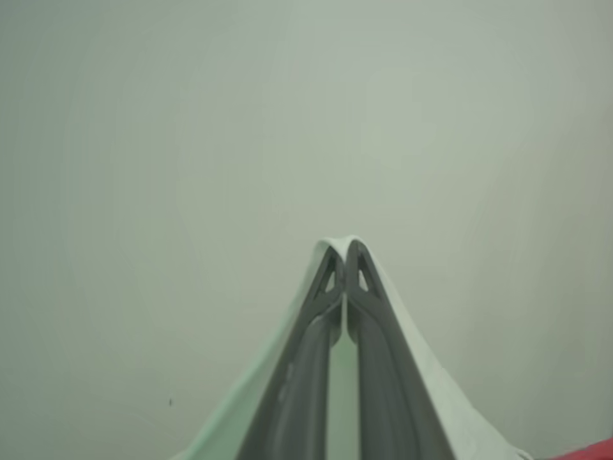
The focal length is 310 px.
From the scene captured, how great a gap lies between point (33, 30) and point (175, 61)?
16.9cm

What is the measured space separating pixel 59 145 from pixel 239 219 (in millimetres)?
242

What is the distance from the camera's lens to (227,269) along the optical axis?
0.49 metres

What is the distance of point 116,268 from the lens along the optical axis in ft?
1.44

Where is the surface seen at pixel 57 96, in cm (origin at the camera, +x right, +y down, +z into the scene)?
(-31.7, -17.1, 42.3)

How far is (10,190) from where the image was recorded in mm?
402

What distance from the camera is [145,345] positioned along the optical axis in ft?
1.47

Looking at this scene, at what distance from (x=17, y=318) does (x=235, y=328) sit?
0.27 metres

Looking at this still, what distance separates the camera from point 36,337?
0.40m

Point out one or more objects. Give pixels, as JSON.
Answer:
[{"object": "jersey", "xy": [452, 407]}]

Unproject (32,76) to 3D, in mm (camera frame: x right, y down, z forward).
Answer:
(-344, -193, 413)

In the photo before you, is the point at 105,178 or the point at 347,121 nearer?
the point at 105,178

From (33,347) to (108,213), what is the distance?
19.0cm

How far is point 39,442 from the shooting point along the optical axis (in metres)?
0.39

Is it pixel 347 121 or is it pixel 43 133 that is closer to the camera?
pixel 43 133

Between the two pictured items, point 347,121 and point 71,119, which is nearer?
point 71,119

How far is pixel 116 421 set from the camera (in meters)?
0.43

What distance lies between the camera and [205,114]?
0.48 metres
